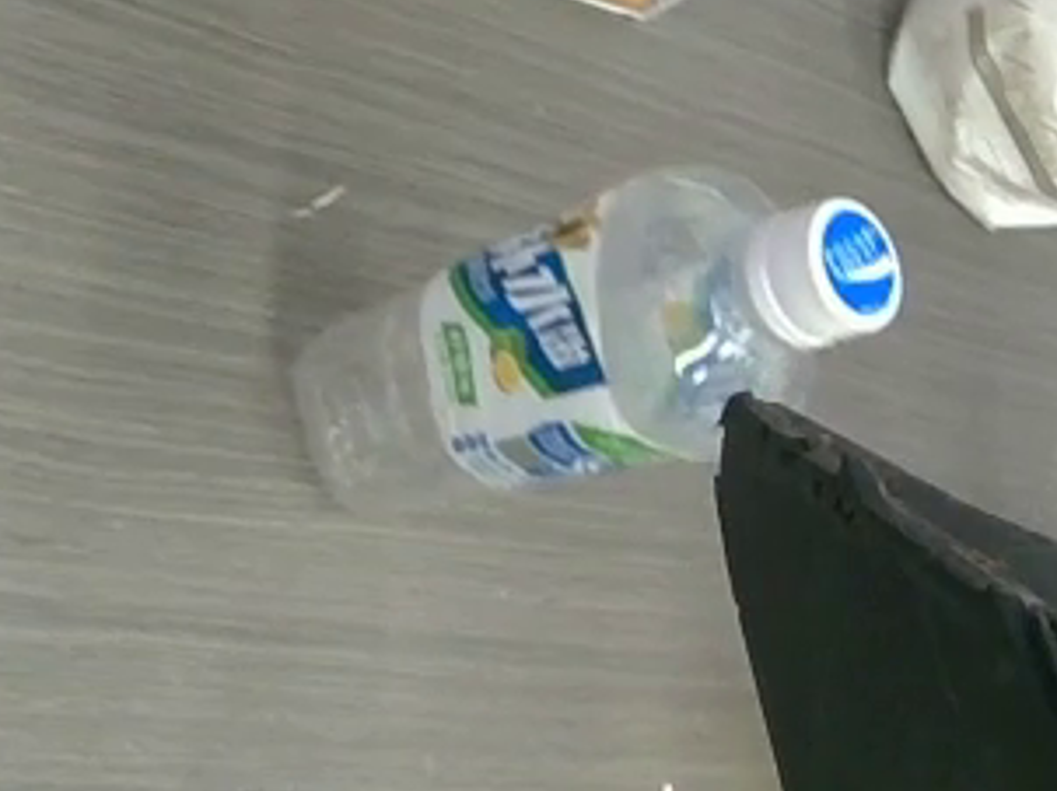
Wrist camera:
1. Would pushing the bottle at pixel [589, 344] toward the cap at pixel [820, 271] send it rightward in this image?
Yes
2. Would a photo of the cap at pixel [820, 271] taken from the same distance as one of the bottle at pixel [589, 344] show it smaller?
Yes
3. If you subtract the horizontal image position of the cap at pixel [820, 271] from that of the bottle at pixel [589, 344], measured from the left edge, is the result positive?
No
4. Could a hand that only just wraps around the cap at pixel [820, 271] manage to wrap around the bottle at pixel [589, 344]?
No
